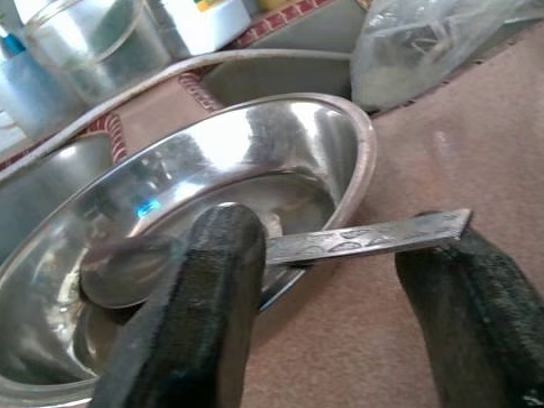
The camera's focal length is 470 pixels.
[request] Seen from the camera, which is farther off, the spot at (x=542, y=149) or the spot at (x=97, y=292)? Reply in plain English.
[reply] Given the spot at (x=542, y=149) and the spot at (x=97, y=292), the farther one from the lens is the spot at (x=97, y=292).
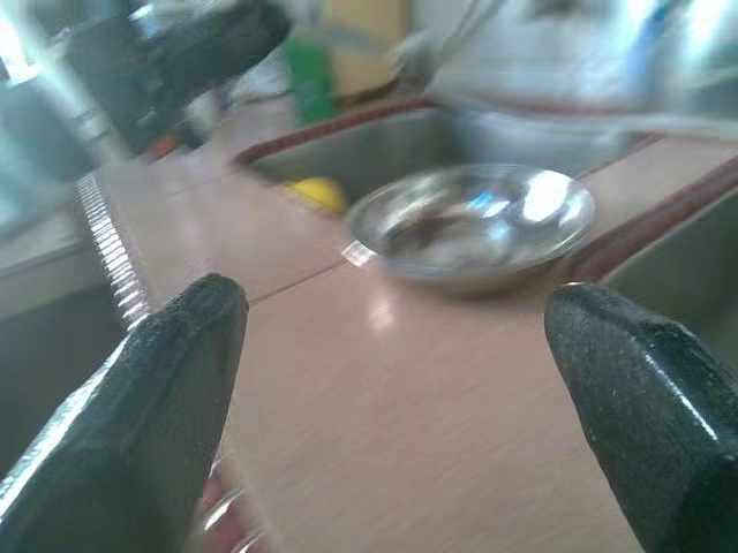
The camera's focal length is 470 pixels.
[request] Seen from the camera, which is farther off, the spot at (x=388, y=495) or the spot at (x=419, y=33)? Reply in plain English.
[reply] Given the spot at (x=388, y=495) and the spot at (x=419, y=33), the farther one from the lens is the spot at (x=419, y=33).
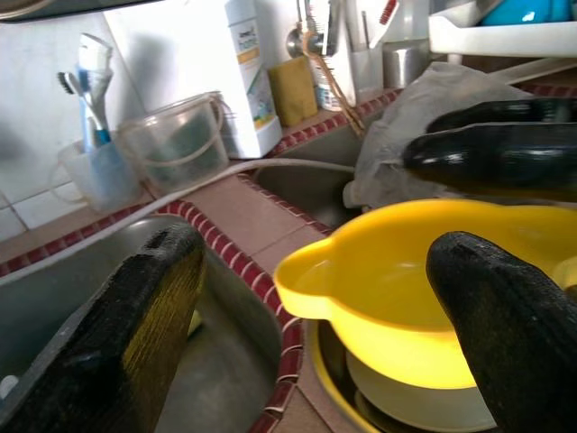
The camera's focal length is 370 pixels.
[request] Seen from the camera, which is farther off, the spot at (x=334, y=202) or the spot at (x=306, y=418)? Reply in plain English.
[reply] Given the spot at (x=334, y=202) and the spot at (x=306, y=418), the farther one from the lens is the spot at (x=334, y=202).
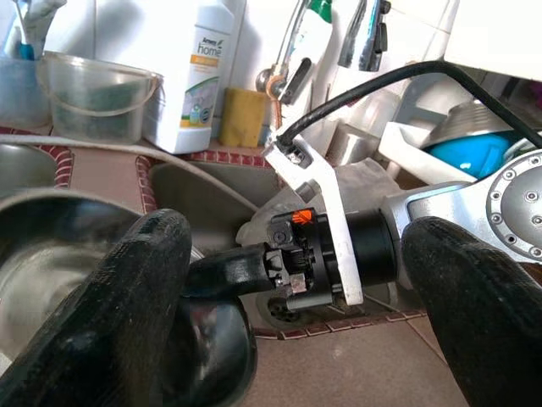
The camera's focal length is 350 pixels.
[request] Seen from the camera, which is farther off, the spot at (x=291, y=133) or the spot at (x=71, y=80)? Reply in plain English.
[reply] Given the spot at (x=291, y=133) and the spot at (x=71, y=80), the farther one from the lens is the spot at (x=71, y=80).
